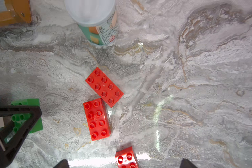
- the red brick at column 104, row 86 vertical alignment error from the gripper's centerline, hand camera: 0.7 in up
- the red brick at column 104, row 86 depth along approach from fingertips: 4.9 in
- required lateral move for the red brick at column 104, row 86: left
